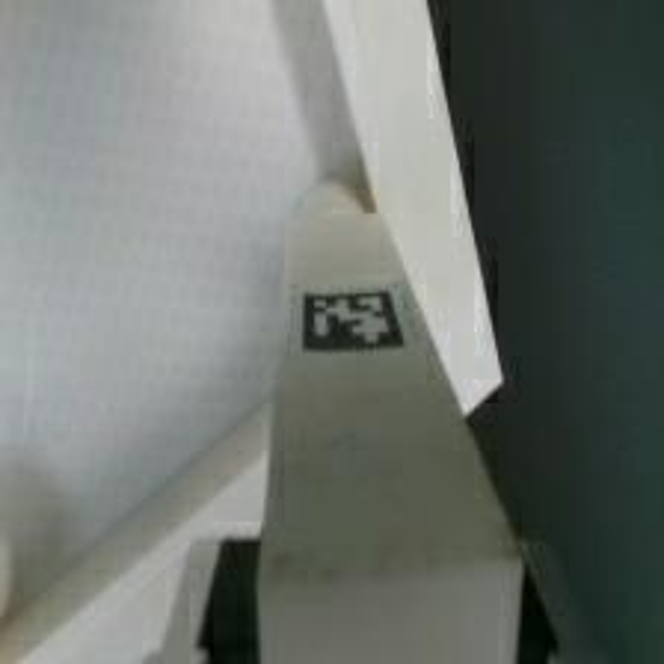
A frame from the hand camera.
Query: What's the distance from my viewpoint to the surface at (120, 34)?
Options: 51 centimetres | 28 centimetres | 16 centimetres | 9 centimetres
Result: 16 centimetres
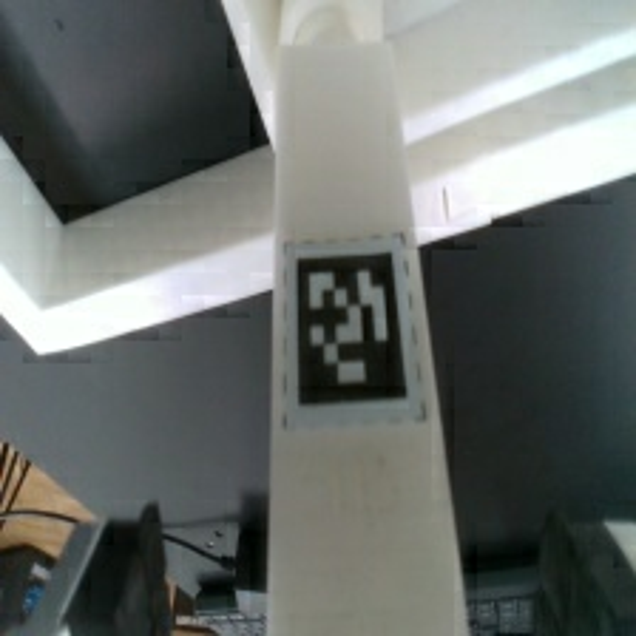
Query: What's the distance from my viewpoint to the surface at (486, 296)?
Options: 44 centimetres | 25 centimetres | 79 centimetres
Result: 25 centimetres
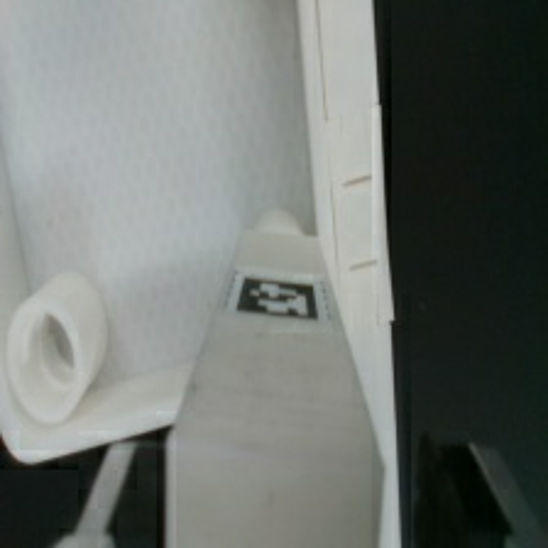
Query: What's the distance from my viewpoint to the surface at (125, 55)?
Options: 17 centimetres | 11 centimetres
Result: 17 centimetres
